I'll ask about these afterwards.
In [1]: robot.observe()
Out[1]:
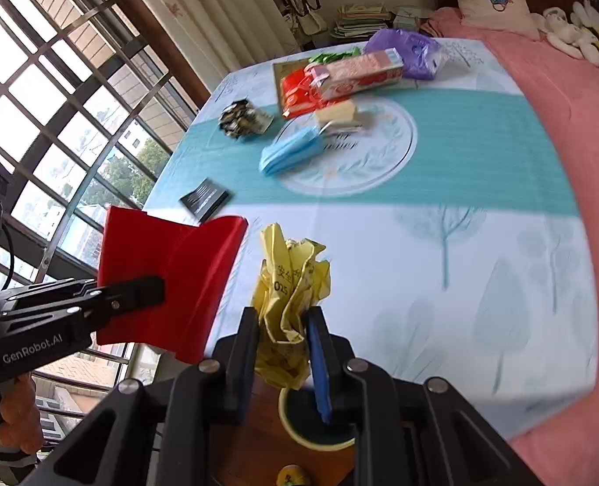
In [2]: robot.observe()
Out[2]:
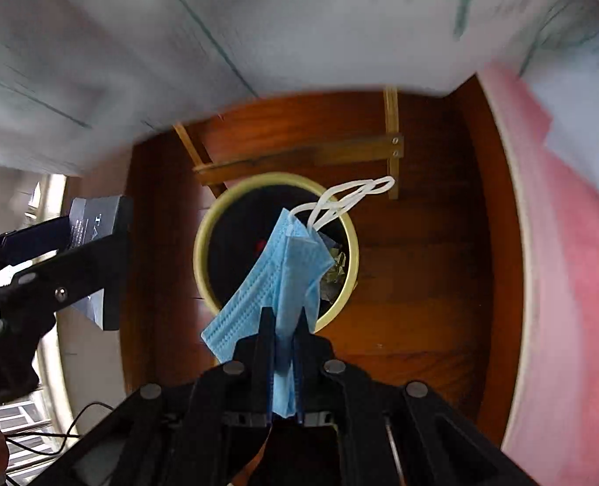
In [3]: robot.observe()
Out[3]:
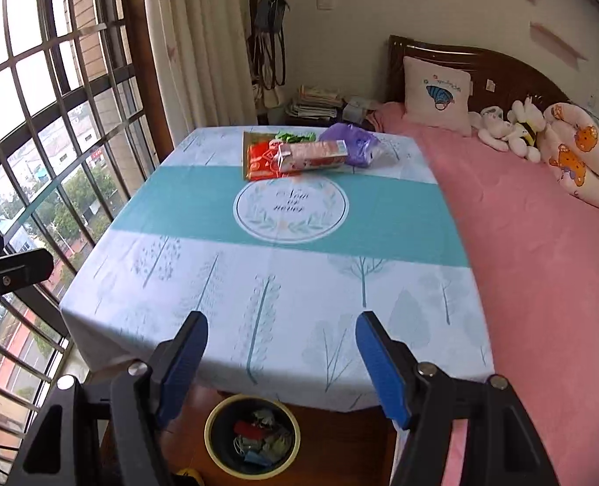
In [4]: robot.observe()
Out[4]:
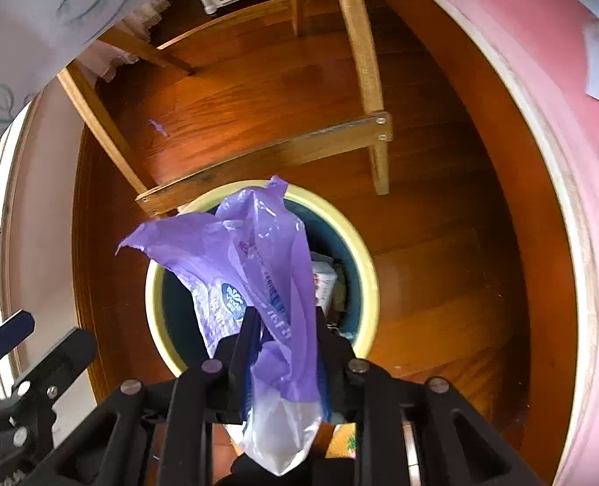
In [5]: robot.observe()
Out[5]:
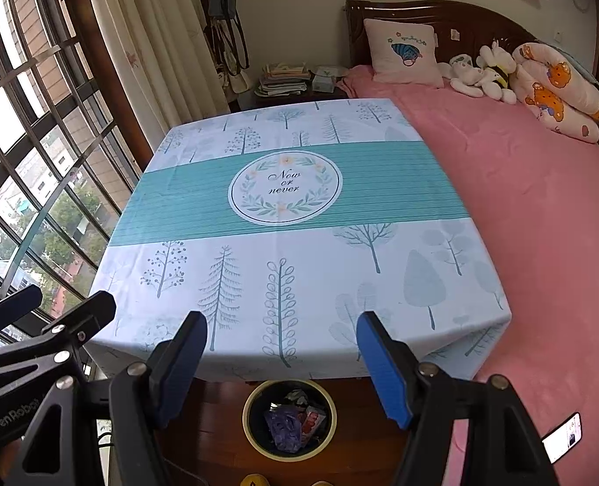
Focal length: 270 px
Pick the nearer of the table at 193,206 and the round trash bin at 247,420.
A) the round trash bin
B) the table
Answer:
B)
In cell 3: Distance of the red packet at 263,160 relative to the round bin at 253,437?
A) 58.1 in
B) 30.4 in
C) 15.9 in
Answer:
B)
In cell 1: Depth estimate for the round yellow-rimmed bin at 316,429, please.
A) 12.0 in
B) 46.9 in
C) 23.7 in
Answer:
C)
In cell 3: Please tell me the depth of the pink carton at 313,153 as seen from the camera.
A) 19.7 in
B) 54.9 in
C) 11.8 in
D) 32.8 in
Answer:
A)
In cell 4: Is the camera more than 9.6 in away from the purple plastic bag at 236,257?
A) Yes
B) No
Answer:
B)
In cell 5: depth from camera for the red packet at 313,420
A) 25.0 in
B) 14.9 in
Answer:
A)
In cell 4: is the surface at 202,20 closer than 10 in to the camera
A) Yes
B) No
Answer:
B)
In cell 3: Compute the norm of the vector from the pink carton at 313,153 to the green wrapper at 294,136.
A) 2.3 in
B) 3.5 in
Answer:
B)
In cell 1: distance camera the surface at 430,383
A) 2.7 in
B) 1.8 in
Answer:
A)
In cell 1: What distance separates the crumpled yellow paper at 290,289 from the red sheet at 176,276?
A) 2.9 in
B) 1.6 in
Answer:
A)
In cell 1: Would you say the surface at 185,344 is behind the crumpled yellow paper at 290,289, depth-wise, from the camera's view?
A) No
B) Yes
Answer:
B)
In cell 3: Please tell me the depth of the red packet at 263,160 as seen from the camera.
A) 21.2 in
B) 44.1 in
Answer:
A)
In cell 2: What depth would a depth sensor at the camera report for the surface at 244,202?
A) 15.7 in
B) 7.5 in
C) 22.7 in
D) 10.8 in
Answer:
A)
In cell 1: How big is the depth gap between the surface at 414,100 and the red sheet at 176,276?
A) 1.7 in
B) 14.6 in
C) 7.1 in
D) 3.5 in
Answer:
C)
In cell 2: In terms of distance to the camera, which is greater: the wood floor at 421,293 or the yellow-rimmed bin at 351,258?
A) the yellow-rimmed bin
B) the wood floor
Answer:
B)
